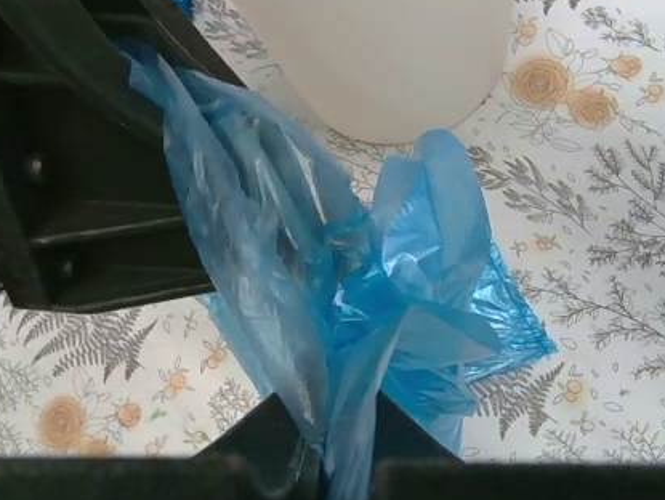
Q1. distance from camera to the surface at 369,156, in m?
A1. 0.460 metres

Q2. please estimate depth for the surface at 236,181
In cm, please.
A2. 14.0 centimetres

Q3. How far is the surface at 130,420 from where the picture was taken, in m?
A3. 0.450 metres

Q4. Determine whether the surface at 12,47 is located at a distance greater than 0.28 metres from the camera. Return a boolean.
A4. False

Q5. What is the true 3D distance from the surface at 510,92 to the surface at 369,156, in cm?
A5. 10.9 centimetres

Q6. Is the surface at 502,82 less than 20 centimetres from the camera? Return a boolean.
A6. False

